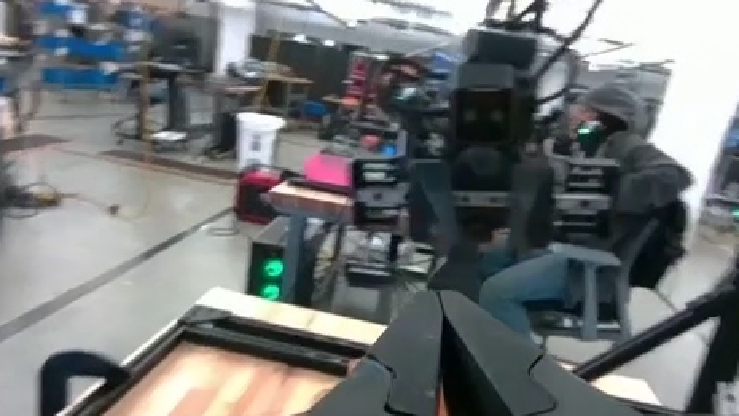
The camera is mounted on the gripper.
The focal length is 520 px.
[request] Say the depth of the spot at (46, 265).
a) 2.94 m
b) 4.94 m
[reply] a) 2.94 m
[request] Say the depth of the spot at (121, 82).
a) 5.55 m
b) 11.73 m
[reply] a) 5.55 m
[request] Say the depth of the spot at (174, 364).
a) 0.28 m
b) 1.10 m
c) 0.69 m
d) 0.44 m
[reply] c) 0.69 m
[request] Say the depth of the spot at (107, 182).
a) 16.18 m
b) 4.63 m
c) 8.66 m
d) 2.48 m
[reply] b) 4.63 m
[request] Say the depth of the spot at (201, 90).
a) 3.52 m
b) 5.44 m
c) 2.27 m
d) 8.41 m
[reply] b) 5.44 m
